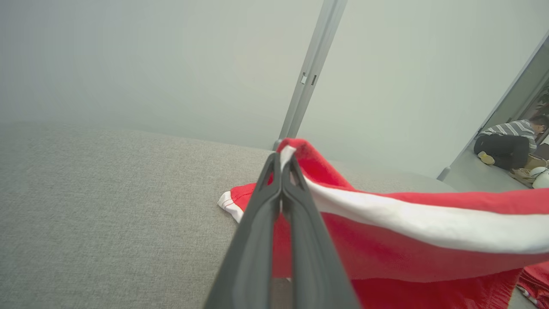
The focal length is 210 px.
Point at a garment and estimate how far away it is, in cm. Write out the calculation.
Location: (506, 147)
Edges: (500, 167), (502, 135)
Size in the image = √((502 − 500)² + (167 − 135)²) = 32 px
True size ≈ 36.7 cm
Distance from the camera = focal length × true size / size in the image = 210 × 36.7 / 32 = 240.8 cm
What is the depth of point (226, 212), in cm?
25.6
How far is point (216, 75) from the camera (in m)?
0.612
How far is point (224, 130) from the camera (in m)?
0.709
